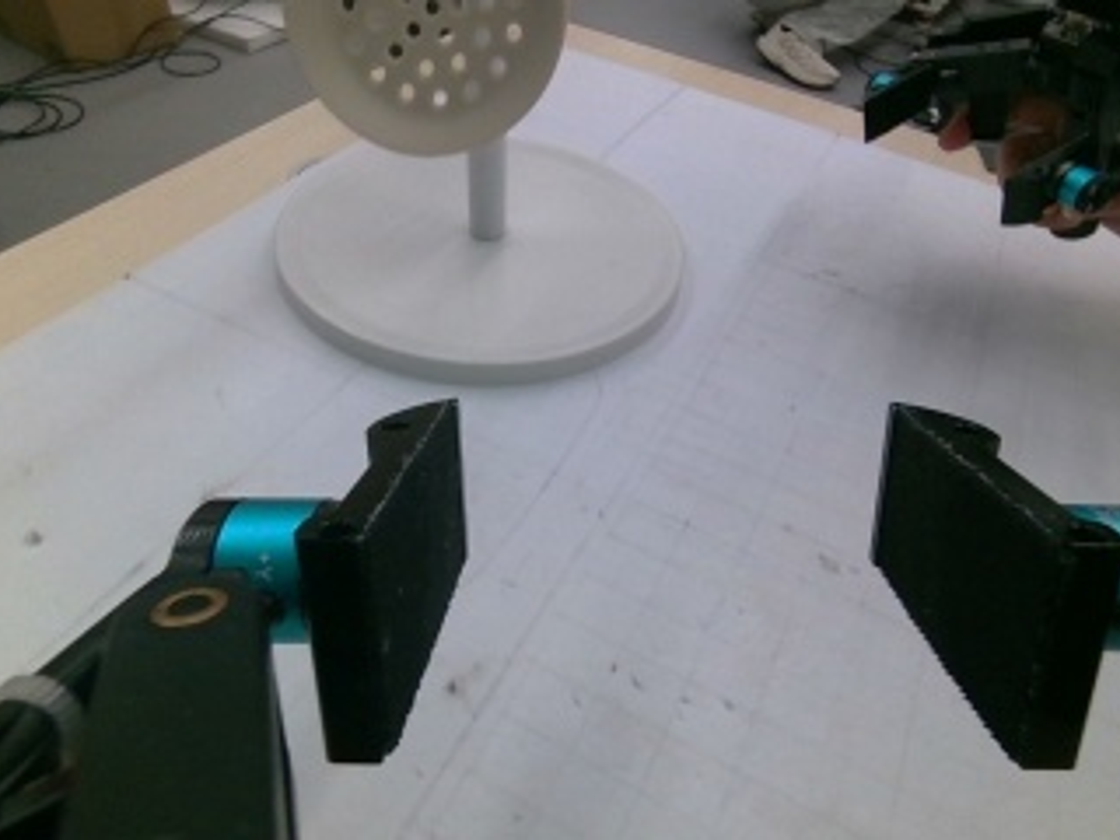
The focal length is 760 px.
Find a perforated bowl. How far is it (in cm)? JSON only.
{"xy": [425, 68], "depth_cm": 28.0}
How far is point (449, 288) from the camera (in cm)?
36.2
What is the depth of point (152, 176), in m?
1.536
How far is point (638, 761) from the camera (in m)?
0.231
